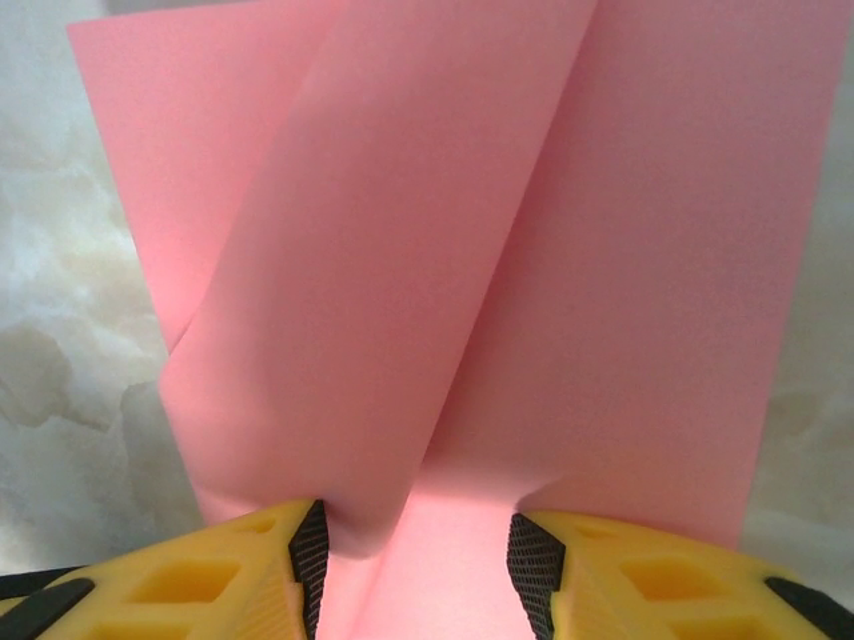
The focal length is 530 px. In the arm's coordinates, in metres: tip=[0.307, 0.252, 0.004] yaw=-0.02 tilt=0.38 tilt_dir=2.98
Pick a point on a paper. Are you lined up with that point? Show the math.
Paper: pixel (470, 250)
Spot straight below the gripper: (433, 518)
Offset right in the picture ~ 0.006 m
Offset up in the picture ~ 0.050 m
Picture right, in the arm's axes = (cos(yaw), sin(yaw)) = (cos(-0.02), sin(-0.02)) = (1.000, -0.020)
Picture up, in the arm's axes = (-sin(yaw), cos(yaw)) = (0.020, 1.000)
Move = offset right * picture right + offset up * picture up = 0.006 * (1.000, -0.020) + 0.050 * (0.020, 1.000) = (0.007, 0.050) m
Goal = tip + move = (0.307, 0.252) + (0.007, 0.050) = (0.314, 0.302) m
Length of the move = sqrt(0.007**2 + 0.050**2) = 0.050 m
Lined up (within 0.02 m)? 0.050 >= 0.02, so no
